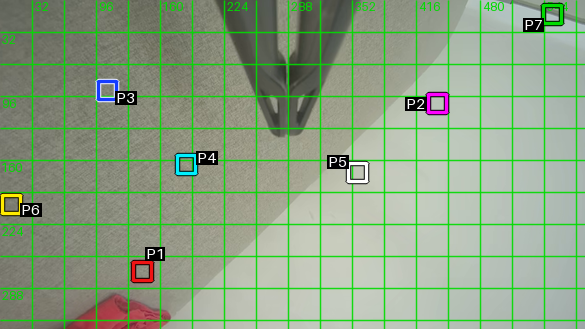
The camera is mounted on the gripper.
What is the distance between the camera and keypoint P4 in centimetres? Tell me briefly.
20.3 cm or so.

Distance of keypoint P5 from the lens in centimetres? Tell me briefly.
68.3 cm.

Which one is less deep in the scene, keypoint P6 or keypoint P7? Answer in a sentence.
I'd say keypoint P6.

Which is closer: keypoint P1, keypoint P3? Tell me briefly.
Keypoint P3, by the look of it.

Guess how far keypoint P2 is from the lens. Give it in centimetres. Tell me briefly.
Maybe 79.4 cm.

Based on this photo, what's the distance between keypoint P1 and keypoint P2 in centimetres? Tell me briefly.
Close to 84.6 cm.

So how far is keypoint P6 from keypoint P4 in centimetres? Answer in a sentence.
It's about 10.2 cm.

